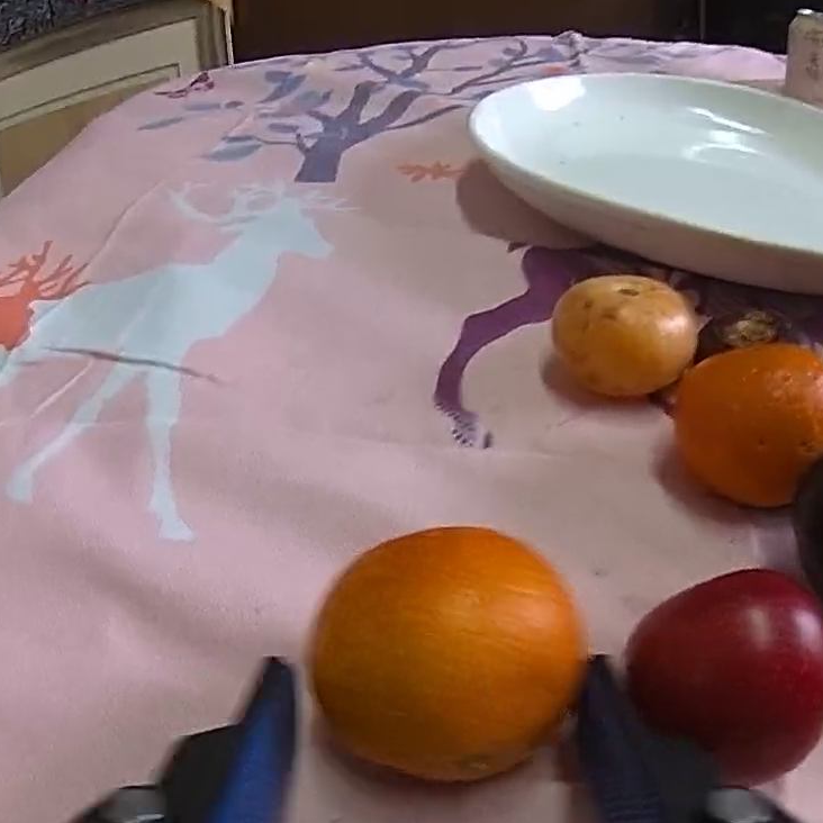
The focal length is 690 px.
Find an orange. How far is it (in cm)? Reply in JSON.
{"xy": [448, 653], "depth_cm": 10.2}
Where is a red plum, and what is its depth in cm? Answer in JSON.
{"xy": [733, 671], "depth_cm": 9.8}
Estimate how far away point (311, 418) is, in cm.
19.7
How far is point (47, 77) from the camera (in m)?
0.98
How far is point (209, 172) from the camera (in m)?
0.35
